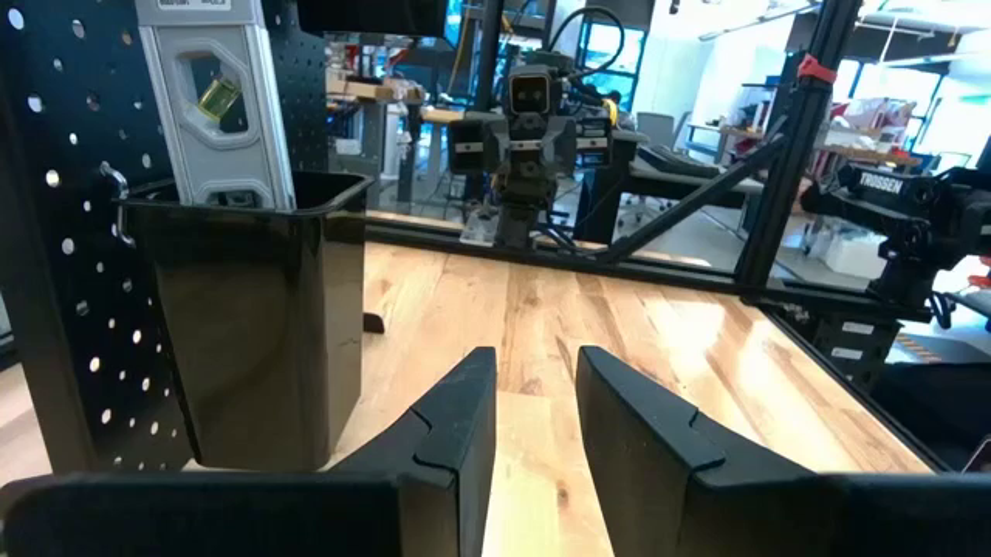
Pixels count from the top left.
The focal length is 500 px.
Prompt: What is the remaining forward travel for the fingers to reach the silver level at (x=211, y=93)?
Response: Around 120 mm forward.

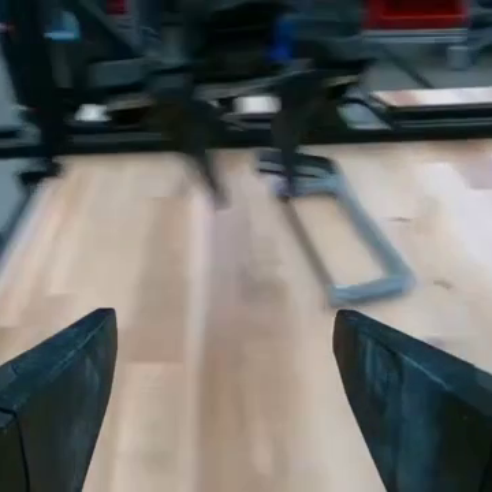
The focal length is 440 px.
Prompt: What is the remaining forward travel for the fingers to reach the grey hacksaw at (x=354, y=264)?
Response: Around 276 mm forward.

